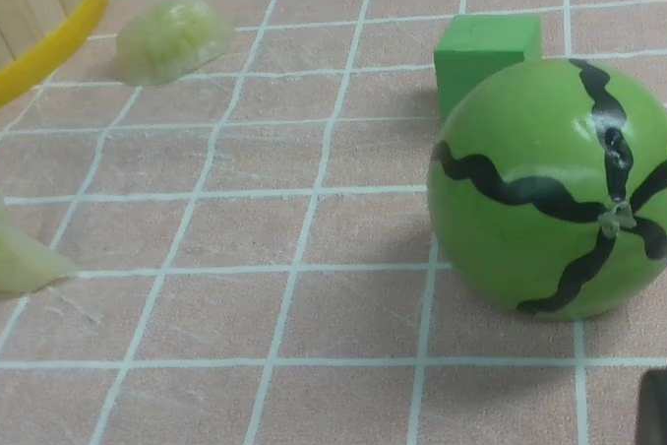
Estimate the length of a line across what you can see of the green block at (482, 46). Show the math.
Physical size ≈ 4.4 cm
Edges: (435, 79), (530, 15)
Size in pixels = √((530 - 435)² + (79 - 15)²) = 115 px
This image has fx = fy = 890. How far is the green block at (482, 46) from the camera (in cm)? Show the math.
Depth = focal length · physical size / size in pixels = 890 · 4.4 / 115 = 34.1 cm
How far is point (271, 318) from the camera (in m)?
0.297
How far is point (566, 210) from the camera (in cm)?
22.9
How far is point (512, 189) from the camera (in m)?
0.231
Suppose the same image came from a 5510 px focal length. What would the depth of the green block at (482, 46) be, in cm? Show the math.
Depth = focal length · physical size / size in pixels = 5510 · 4.4 / 115 = 210.8 cm
